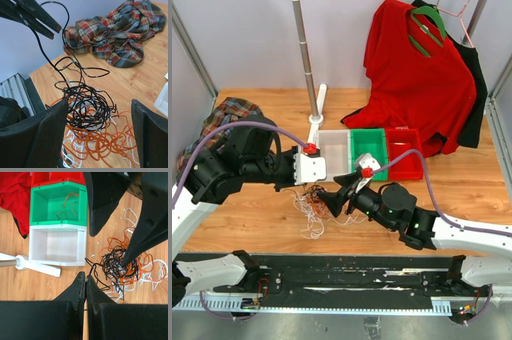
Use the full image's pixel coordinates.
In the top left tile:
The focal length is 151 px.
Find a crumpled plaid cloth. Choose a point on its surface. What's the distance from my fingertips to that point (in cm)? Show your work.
Where the fingertips would meet: pixel (99, 102), depth ≈ 14.9 cm
Crumpled plaid cloth: pixel (116, 31), depth ≈ 56.3 cm
Forward = object depth − fingertip depth = 56.3 − 14.9 = 41.4 cm
Right of the fingertips ≈ 4.6 cm
Down from the fingertips ≈ -21.4 cm
Distance = √(forward² + right² + down²) = √(41.4² + 4.6² + (-21.4)²) = 46.8 cm
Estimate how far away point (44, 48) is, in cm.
63.2
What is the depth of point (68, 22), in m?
0.63
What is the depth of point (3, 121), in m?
0.32
